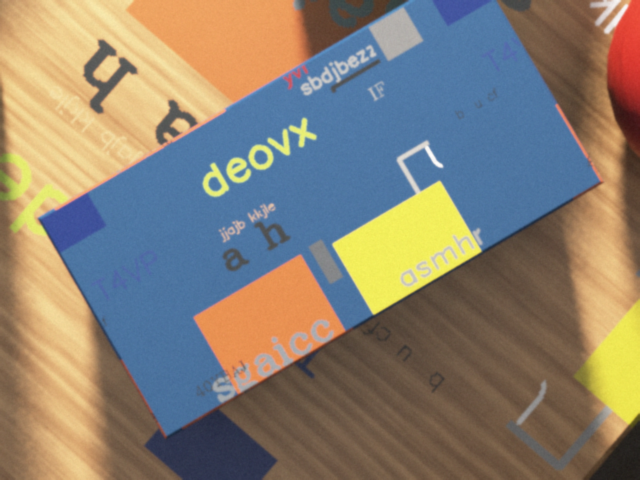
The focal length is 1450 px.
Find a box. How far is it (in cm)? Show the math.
Location: (318, 203)
Edge pixels: (101, 328), (539, 73)
Size in pixels = sqrt((539 - 101)**2 + (328 - 73)**2) = 507 px
True size ~ 13.3 cm
Distance = focal length * true size / size in pixels = 1450 * 13.3 / 507 = 38.0 cm
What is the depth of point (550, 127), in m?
0.38
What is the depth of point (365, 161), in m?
0.38
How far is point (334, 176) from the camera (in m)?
0.38
